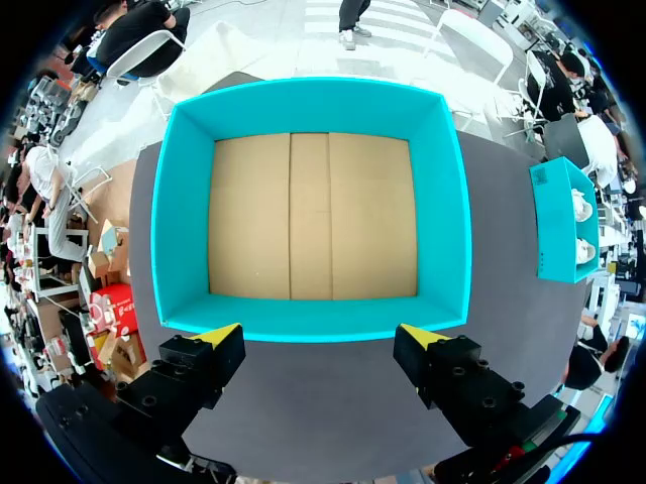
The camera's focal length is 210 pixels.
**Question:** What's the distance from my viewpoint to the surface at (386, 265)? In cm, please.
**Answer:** About 33.3 centimetres

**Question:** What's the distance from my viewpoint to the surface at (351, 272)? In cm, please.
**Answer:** About 33.2 centimetres

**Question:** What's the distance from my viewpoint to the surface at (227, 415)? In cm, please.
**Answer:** About 33.8 centimetres

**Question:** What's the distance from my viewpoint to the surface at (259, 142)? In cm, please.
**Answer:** About 32.9 centimetres

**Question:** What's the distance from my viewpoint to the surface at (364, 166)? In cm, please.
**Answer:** About 33.2 centimetres

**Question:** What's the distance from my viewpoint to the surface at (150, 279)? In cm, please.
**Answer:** About 33.6 centimetres

